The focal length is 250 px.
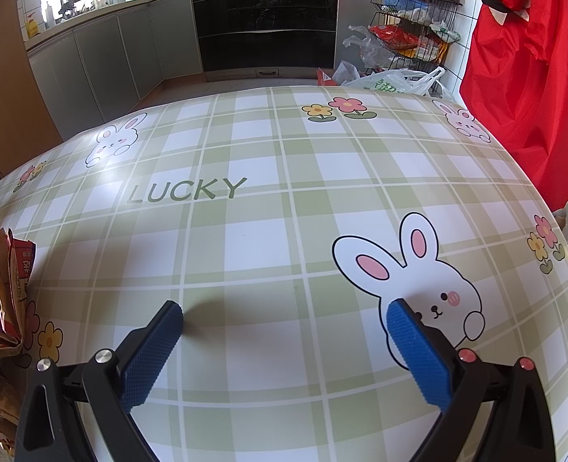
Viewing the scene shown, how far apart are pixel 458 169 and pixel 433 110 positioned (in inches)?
5.16

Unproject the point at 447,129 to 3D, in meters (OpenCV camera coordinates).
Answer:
(0.188, -0.117, 0.225)

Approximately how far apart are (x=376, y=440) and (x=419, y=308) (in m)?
0.071

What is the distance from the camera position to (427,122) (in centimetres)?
23.0

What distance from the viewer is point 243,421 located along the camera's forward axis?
0.084 meters

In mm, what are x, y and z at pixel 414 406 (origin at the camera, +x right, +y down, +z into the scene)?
(61, 81, 84)

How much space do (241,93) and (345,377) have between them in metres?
0.297

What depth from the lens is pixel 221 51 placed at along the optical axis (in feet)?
4.372

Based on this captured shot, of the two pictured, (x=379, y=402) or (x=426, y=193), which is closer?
(x=379, y=402)

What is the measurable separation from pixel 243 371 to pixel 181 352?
3.2 cm

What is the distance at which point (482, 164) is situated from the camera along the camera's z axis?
0.619 feet

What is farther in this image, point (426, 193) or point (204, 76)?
point (204, 76)

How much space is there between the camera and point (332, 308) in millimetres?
116

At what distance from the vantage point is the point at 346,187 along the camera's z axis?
0.165m

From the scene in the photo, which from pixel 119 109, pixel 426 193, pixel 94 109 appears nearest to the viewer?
pixel 426 193

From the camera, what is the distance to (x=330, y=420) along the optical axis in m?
0.084

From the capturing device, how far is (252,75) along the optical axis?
4.891 feet

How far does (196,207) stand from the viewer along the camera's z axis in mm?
157

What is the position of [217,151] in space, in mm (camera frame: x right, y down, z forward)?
(-55, -65, 193)

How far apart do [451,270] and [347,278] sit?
6.8 centimetres

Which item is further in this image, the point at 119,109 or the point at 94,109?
the point at 119,109

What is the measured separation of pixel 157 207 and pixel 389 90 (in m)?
0.857

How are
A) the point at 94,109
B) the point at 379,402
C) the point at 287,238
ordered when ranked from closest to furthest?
the point at 379,402 < the point at 287,238 < the point at 94,109
